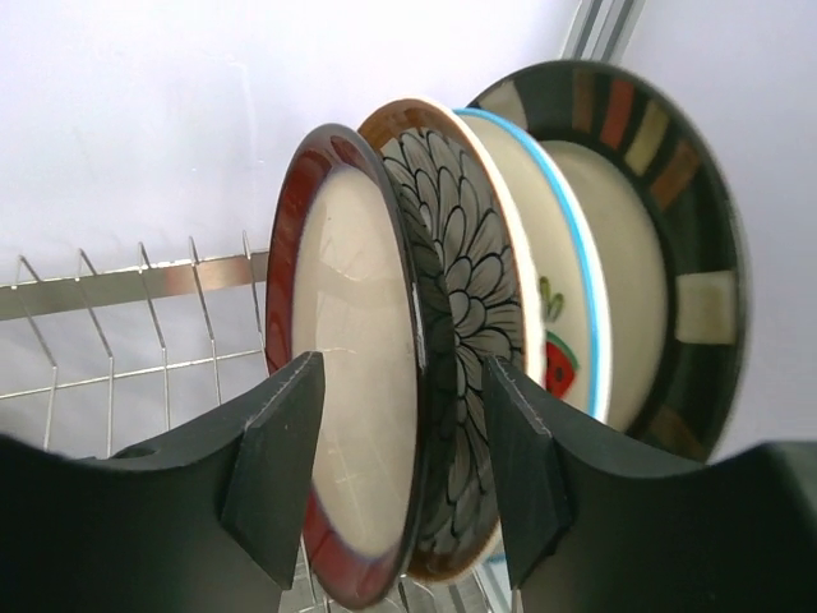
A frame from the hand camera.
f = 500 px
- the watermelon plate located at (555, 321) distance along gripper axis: 30mm.
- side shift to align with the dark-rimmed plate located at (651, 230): Right 93mm.
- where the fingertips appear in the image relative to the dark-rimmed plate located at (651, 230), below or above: Below.
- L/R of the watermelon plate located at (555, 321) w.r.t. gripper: Right.
